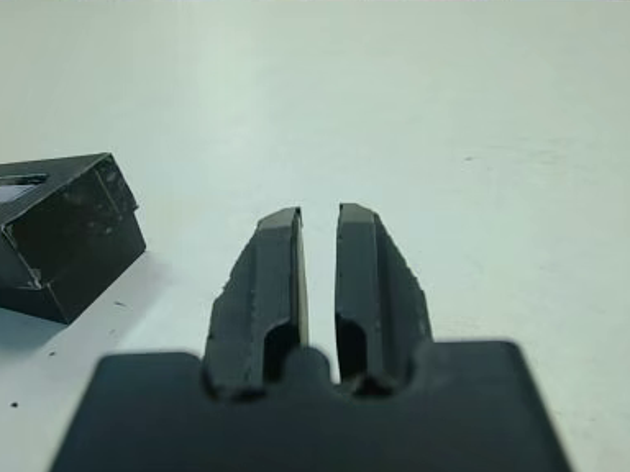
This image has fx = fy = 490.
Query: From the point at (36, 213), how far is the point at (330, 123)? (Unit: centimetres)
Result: 19.2
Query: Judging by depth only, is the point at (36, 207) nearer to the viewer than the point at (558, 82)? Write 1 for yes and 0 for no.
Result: 1
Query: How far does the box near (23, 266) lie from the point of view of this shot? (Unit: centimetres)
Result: 16.8
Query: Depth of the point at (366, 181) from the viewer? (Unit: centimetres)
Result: 25.2
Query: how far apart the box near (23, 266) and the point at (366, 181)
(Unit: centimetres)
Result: 15.7
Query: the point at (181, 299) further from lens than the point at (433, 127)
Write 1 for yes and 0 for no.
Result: 0
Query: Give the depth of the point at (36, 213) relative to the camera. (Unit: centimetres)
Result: 16.8
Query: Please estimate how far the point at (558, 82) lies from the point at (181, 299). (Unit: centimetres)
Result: 29.9
